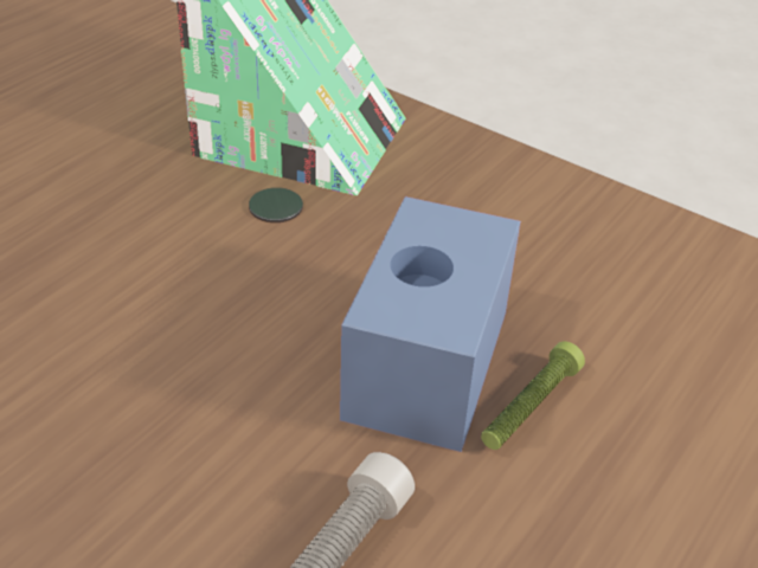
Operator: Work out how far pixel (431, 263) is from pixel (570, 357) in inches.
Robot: about 2.4 inches
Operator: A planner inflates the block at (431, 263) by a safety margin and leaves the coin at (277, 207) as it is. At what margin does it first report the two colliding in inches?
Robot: about 2.5 inches
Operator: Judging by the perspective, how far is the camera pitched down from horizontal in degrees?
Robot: about 41 deg
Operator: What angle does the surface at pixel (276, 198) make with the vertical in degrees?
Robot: about 90 deg
